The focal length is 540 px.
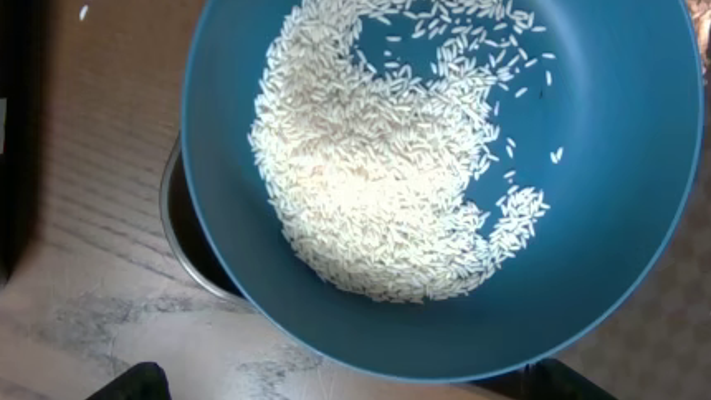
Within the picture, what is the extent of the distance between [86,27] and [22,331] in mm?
142

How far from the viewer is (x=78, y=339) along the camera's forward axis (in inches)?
9.85

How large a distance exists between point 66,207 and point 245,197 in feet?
0.283

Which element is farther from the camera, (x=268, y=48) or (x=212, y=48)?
(x=268, y=48)

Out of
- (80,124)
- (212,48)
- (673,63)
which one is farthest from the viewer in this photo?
(80,124)

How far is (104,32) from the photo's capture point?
0.749ft

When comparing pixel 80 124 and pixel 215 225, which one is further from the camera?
pixel 80 124

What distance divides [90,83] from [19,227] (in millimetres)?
73

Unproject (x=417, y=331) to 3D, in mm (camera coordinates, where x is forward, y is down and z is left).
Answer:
(237, 58, -27)

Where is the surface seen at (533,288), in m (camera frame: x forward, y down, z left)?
(0.246, 0.040, -0.081)

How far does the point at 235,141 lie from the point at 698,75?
18.4 centimetres

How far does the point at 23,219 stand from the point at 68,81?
0.214 ft

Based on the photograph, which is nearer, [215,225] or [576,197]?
[215,225]

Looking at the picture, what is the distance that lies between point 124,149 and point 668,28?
0.232 meters

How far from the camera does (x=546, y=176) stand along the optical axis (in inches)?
10.04

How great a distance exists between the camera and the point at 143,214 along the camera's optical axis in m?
0.244

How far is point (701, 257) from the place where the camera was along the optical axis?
0.277m

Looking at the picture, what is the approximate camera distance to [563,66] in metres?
0.245

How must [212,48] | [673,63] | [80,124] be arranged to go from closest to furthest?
[212,48] → [673,63] → [80,124]

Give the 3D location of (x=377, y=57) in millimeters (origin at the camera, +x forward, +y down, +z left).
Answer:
(234, -62, -10)

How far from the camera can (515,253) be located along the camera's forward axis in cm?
25.7

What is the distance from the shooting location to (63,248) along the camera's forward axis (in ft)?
0.795

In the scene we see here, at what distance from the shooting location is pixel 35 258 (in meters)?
0.242
